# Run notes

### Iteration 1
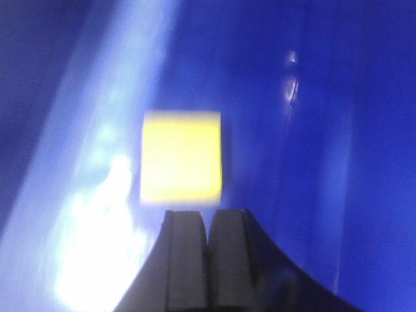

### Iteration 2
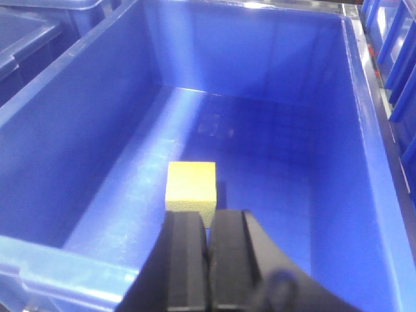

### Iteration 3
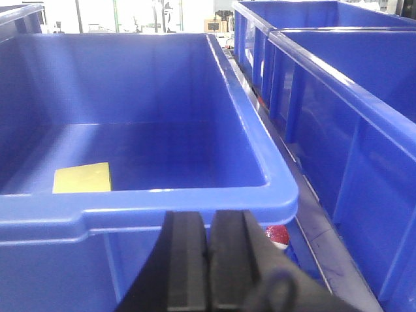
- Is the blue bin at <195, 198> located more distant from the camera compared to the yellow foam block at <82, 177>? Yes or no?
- no
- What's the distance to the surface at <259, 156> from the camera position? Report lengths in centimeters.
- roughly 22.2 centimetres
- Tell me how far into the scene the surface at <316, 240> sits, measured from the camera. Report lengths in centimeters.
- roughly 35.5 centimetres
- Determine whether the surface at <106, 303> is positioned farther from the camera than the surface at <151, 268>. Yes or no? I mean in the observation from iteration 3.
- yes
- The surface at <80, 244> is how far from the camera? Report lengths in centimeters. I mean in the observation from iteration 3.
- roughly 18.9 centimetres
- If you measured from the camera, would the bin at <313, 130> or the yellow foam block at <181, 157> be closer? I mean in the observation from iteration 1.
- the yellow foam block
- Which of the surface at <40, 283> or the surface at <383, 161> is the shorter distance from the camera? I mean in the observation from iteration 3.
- the surface at <40, 283>
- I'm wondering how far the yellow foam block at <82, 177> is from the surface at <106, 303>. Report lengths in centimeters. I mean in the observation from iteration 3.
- roughly 19.8 centimetres
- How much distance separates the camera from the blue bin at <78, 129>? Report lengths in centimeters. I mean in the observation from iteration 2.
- roughly 39.5 centimetres
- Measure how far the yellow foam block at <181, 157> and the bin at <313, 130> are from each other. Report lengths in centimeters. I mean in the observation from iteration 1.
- roughly 14.2 centimetres
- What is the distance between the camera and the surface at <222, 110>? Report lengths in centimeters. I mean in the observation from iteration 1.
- roughly 31.0 centimetres
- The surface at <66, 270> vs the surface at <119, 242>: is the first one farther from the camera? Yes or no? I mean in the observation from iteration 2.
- no
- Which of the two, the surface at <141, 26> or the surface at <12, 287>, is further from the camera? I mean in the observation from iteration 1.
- the surface at <141, 26>
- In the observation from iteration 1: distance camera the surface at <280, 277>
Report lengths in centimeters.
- roughly 7.2 centimetres
